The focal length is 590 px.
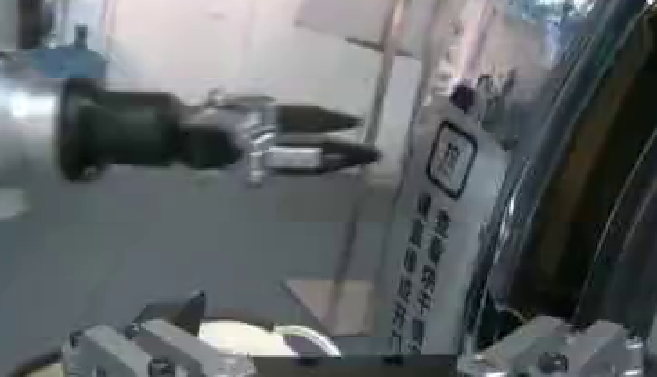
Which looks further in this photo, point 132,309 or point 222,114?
point 132,309

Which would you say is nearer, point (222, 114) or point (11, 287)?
point (222, 114)

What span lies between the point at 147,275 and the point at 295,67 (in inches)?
84.22

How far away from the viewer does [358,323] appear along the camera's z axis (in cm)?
145.4

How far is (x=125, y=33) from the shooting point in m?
3.225

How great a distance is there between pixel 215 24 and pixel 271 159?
3061 mm

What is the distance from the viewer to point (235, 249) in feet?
5.911

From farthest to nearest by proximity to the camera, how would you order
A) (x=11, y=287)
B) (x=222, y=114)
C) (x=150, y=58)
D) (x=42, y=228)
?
(x=150, y=58)
(x=42, y=228)
(x=11, y=287)
(x=222, y=114)

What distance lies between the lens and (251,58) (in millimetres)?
3346

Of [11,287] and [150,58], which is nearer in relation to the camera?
[11,287]

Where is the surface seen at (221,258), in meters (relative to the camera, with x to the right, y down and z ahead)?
(-0.313, 0.201, 1.702)

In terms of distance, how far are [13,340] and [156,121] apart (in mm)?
825

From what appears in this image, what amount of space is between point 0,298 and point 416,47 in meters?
1.101

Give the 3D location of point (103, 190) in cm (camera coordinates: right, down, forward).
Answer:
(-81.6, 0.5, 210.2)

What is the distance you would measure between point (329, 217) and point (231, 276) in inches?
35.29

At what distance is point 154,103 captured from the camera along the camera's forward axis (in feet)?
1.409

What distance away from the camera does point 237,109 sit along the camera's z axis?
1.382 ft

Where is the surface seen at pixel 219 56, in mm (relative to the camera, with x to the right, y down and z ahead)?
(-631, -758, 3325)

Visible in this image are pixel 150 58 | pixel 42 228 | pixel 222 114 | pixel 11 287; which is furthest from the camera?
pixel 150 58

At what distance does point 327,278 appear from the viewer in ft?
5.653

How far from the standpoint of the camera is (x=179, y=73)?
332.5 cm

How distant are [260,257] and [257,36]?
1.891 m

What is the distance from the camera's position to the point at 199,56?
3.313 metres
